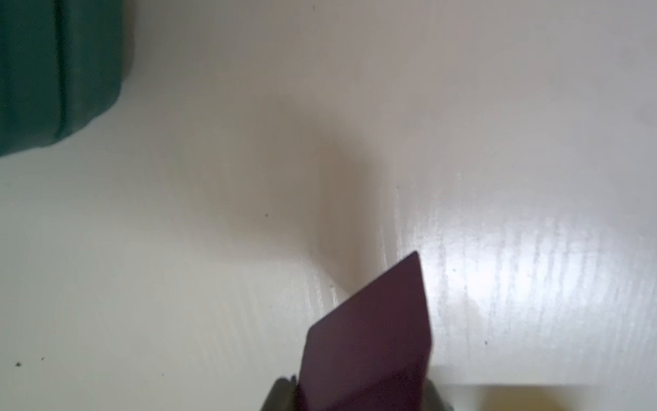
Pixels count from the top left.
Please report the distance between the lens and pixel (583, 395). A rough figure will do. Don't use digits.
thirteen centimetres
Do you think pixel (157, 286) or pixel (29, 52) is closer to the camera?
pixel (29, 52)
Measure pixel (29, 52) to pixel (583, 395), straight line. A rough figure will do. Don't use digits.
nineteen centimetres
